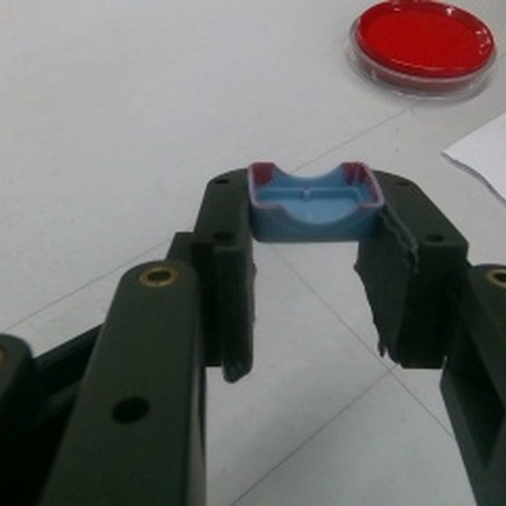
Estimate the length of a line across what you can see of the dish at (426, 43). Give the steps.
Physical size ≈ 7.6 cm
Opposite edges: (355, 47), (494, 47)
Apparent size = 494 - 355 = 139 px
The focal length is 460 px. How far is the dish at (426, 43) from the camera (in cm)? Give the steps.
Depth = focal length · physical size / apparent size = 460 · 7.6 / 139 = 25.2 cm
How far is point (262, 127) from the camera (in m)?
0.225
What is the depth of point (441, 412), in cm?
14.6
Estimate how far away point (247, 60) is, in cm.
25.9
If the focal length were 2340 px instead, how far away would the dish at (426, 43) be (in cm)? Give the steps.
Depth = focal length · physical size / apparent size = 2340 · 7.6 / 139 = 127.9 cm
